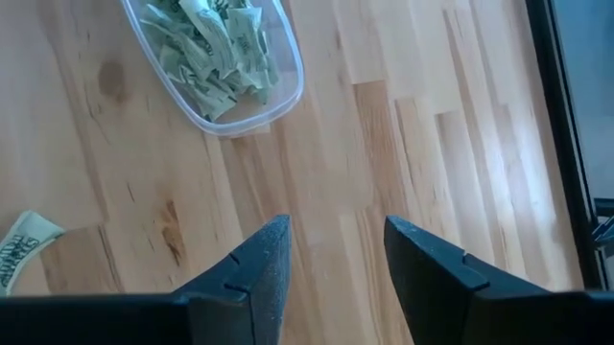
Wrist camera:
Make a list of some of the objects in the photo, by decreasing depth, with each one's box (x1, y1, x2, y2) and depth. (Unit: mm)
clear plastic container: [122, 0, 304, 136]; 262 mm
pale green paper packet: [223, 71, 249, 96]; 241 mm
pale green paper packet: [179, 65, 237, 122]; 232 mm
pale green paper packet: [206, 73, 236, 101]; 232 mm
pale green paper packet: [258, 30, 279, 104]; 225 mm
pale green paper packet: [226, 8, 272, 89]; 218 mm
pale green paper packet: [158, 45, 188, 84]; 217 mm
pale green paper packet: [141, 4, 214, 80]; 209 mm
pale green paper packet: [179, 0, 237, 78]; 206 mm
pale green paper packet: [0, 211, 65, 297]; 203 mm

